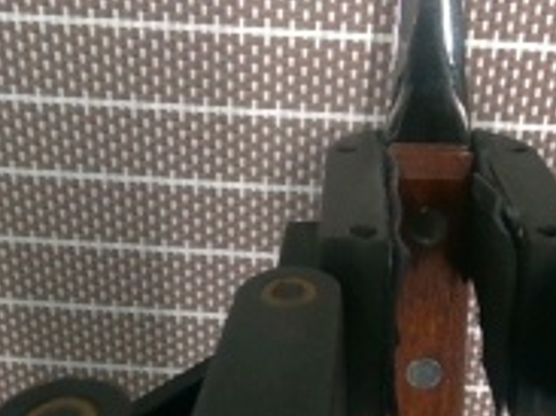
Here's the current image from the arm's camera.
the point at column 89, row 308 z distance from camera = 13 centimetres
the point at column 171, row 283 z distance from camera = 12 centimetres
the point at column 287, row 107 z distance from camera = 10 centimetres
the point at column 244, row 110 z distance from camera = 11 centimetres
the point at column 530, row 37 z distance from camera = 9 centimetres
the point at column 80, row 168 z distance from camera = 12 centimetres
